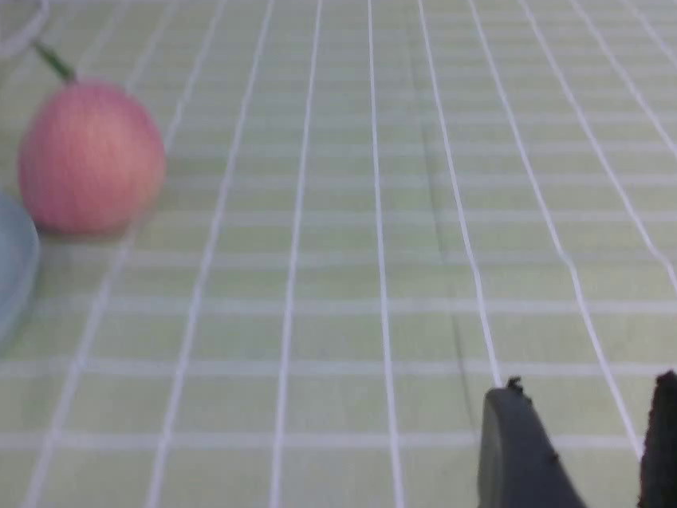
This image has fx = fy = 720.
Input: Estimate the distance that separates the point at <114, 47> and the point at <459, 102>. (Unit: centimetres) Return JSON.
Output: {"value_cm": 32.3}
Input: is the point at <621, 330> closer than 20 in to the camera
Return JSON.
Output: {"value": true}
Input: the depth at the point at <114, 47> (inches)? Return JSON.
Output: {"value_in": 25.8}
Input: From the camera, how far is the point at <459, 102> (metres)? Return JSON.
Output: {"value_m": 0.541}
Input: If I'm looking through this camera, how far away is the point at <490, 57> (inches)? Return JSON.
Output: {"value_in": 23.8}
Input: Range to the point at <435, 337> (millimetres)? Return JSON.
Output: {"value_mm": 344}
